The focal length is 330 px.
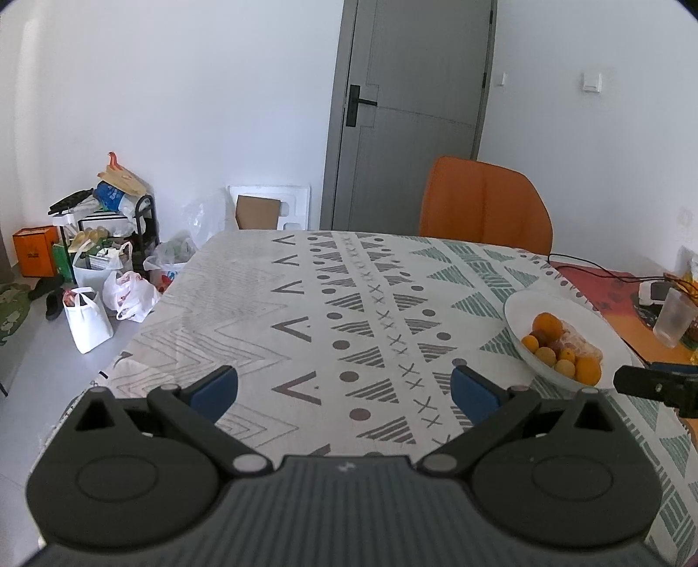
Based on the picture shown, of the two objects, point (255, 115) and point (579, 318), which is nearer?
point (579, 318)

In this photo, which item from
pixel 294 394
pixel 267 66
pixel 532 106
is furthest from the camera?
pixel 267 66

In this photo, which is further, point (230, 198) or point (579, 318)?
point (230, 198)

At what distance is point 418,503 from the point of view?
0.05m

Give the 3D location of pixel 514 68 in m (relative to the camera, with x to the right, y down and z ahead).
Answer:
(0.895, -1.184, 1.246)

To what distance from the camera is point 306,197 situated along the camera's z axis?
175.5cm

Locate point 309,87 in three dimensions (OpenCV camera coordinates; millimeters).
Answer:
(-194, -1074, 1458)

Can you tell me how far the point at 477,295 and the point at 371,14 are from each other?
1.68 meters

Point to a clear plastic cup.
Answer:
(673, 317)

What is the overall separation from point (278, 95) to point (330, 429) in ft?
5.59

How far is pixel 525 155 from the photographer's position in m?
1.31

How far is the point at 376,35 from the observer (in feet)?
4.36

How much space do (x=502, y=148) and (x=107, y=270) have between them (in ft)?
7.03

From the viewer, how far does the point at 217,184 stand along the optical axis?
1660mm

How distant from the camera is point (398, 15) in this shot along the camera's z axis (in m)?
1.27

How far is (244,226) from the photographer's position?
1.74m

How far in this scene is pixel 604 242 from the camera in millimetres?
885

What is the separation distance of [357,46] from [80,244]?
6.163ft
